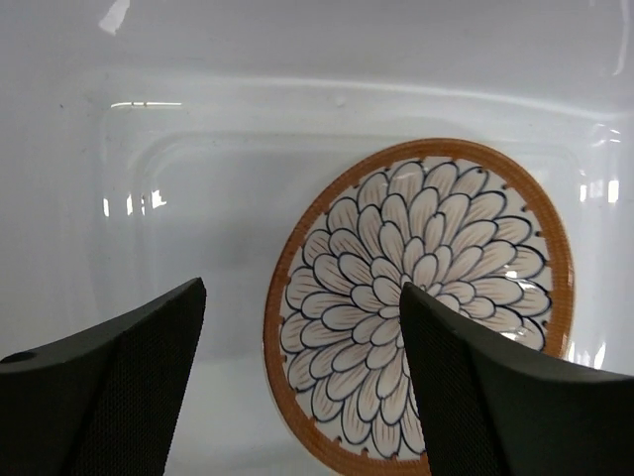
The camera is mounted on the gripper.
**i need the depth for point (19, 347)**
Depth: 19.4 centimetres.

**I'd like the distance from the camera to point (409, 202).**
The camera is 23.2 centimetres from point (409, 202).

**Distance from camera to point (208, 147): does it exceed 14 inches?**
No.

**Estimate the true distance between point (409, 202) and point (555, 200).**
My estimate is 12.9 centimetres.

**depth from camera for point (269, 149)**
Depth: 21.8 centimetres.

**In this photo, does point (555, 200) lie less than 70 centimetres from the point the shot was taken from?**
Yes.

